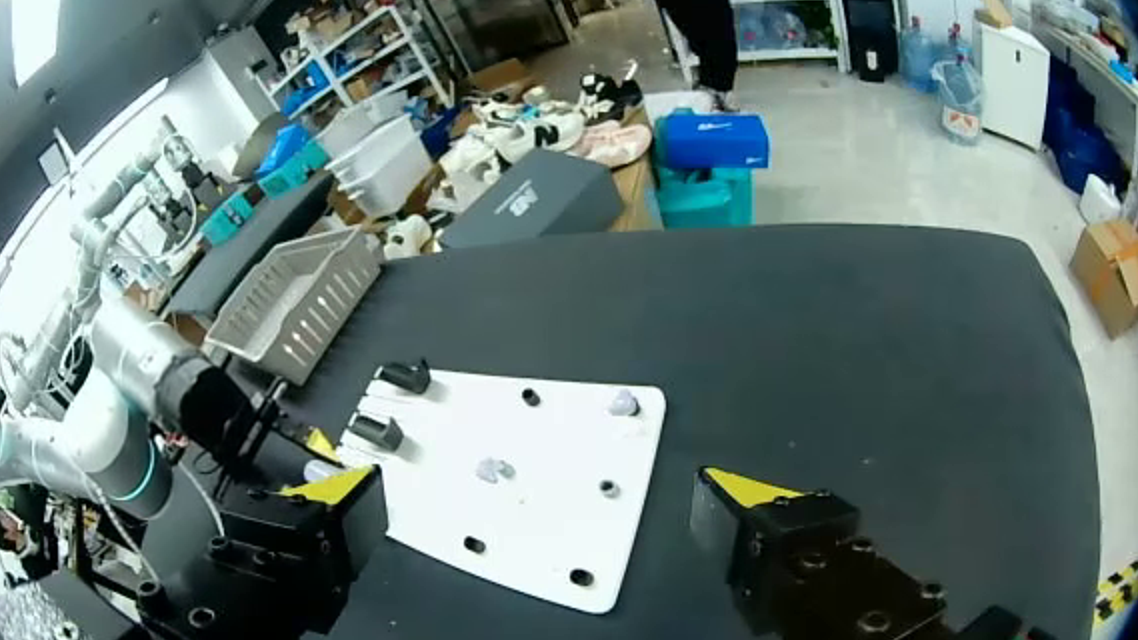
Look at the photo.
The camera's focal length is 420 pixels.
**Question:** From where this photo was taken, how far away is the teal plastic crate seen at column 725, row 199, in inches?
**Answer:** About 42.8 inches.

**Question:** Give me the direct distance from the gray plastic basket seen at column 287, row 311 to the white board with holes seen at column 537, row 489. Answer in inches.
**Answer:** About 25.1 inches.

